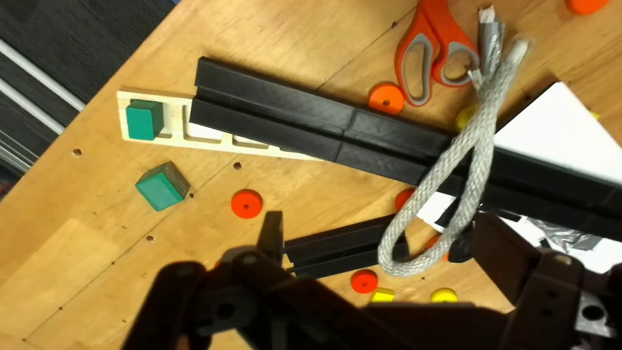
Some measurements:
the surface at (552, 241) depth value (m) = 0.445
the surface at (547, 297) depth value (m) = 0.090
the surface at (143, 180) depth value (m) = 0.387
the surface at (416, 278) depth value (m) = 0.502
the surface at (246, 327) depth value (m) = 0.115
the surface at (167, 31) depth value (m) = 0.338
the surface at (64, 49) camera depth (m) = 1.211
